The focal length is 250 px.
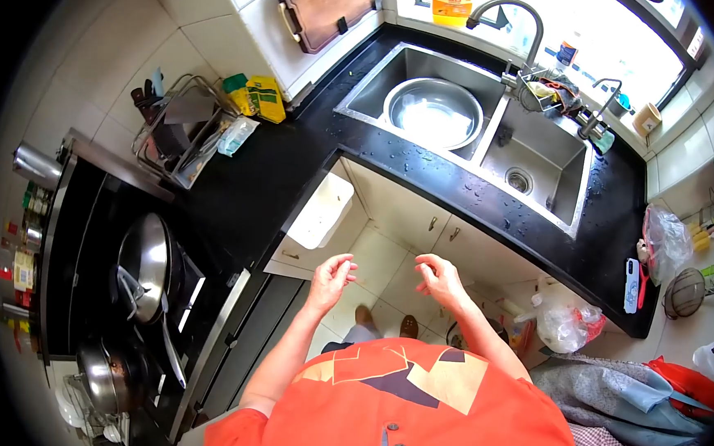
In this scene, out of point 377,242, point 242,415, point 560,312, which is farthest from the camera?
point 377,242

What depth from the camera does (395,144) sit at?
2.082 ft

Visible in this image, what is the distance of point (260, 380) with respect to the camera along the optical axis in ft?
1.136

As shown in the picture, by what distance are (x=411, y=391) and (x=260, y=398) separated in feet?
0.836

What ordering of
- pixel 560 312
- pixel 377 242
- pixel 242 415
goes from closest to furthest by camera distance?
1. pixel 242 415
2. pixel 560 312
3. pixel 377 242

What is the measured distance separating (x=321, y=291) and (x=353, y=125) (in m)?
0.472

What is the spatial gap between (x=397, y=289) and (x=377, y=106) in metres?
0.877

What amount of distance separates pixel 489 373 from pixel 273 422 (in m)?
0.255

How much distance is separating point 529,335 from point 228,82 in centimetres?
180.3

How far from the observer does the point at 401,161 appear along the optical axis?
0.619 m

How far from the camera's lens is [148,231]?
518 mm

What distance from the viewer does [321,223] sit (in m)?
0.792

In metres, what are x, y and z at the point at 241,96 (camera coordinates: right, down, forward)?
(-0.389, -0.425, 0.708)

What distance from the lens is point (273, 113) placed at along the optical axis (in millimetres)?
697

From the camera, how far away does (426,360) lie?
0.922 feet

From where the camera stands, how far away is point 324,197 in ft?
2.565

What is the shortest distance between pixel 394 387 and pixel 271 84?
0.741 m

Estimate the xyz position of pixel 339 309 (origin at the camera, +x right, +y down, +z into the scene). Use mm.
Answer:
(-99, 477, 1334)

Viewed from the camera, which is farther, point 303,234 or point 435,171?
point 303,234

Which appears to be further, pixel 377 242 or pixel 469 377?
pixel 377 242

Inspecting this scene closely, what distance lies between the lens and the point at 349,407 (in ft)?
0.738

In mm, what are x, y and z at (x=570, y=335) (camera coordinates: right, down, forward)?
(541, 281, 421)
